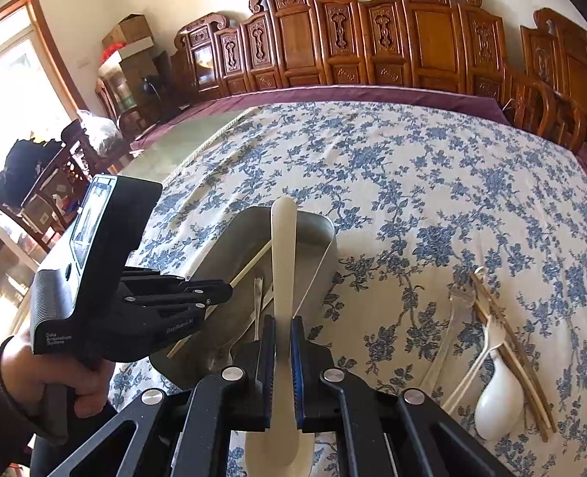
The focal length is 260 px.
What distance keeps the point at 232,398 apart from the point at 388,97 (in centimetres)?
111.8

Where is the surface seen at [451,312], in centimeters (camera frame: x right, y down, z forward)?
(15.8, 6.9, 21.3)

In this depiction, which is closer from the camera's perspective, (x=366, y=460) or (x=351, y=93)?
(x=366, y=460)

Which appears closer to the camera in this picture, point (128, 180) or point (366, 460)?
point (366, 460)

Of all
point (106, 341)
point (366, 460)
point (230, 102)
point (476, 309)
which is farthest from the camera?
point (230, 102)

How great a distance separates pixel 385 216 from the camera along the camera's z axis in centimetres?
31.8

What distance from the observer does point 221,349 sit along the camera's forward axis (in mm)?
242

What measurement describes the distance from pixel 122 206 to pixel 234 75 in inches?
64.98

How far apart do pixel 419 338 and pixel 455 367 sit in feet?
0.153

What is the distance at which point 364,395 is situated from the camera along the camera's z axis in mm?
65

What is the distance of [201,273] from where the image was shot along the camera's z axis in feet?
0.842

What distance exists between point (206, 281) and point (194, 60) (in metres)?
1.871

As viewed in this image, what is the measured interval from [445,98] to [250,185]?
95.1 centimetres

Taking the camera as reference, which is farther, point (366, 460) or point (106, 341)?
point (106, 341)

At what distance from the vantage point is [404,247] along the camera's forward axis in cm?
27.9

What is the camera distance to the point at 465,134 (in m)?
0.424

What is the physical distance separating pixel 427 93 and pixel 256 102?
2.672 ft

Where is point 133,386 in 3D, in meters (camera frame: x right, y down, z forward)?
(-0.190, 0.172, 0.224)

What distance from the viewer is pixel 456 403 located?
155 mm

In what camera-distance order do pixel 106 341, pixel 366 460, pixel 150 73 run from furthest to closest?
pixel 150 73, pixel 106 341, pixel 366 460

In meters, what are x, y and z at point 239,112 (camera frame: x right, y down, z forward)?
(-0.171, -0.414, 0.760)

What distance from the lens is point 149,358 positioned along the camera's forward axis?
0.189 meters

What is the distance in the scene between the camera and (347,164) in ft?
1.359
